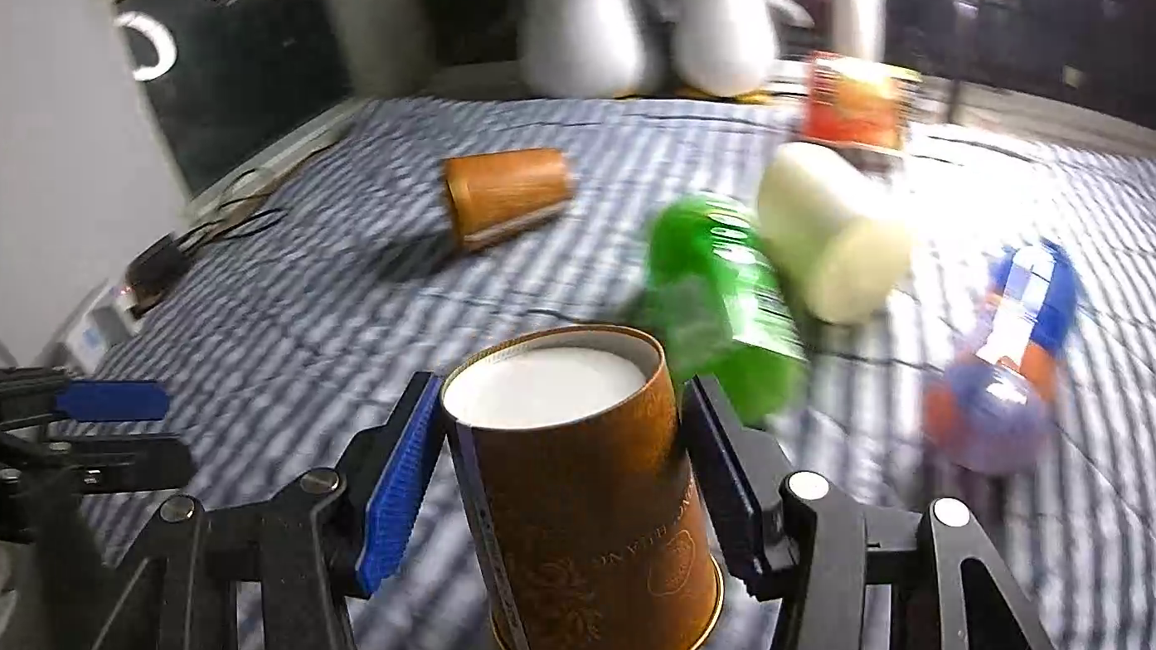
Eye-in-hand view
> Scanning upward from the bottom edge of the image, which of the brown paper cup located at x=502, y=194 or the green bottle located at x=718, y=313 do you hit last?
the brown paper cup
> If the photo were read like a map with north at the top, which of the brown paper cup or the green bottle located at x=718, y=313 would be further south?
the green bottle
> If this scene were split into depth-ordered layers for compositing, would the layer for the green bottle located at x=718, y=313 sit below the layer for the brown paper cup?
no
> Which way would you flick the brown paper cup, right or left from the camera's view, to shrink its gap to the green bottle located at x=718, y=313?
right
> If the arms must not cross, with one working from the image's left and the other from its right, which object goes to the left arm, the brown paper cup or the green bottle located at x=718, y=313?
the brown paper cup
